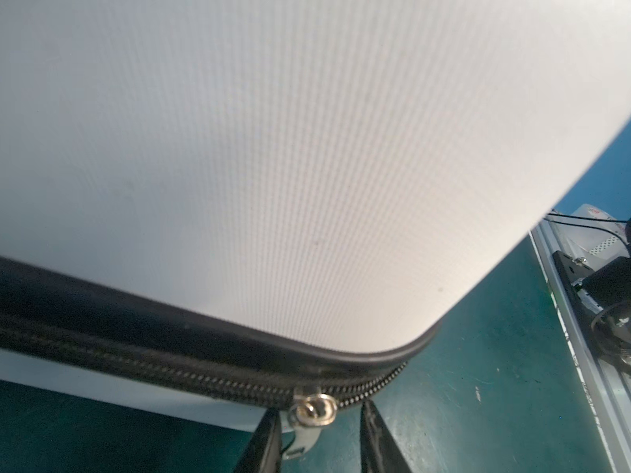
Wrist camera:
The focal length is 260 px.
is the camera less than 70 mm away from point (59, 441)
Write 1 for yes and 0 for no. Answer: 0
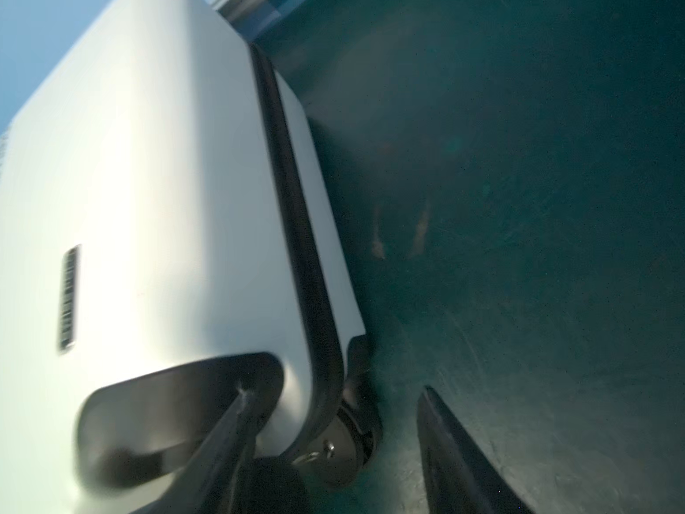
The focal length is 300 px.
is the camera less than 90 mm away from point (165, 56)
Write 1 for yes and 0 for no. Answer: 0
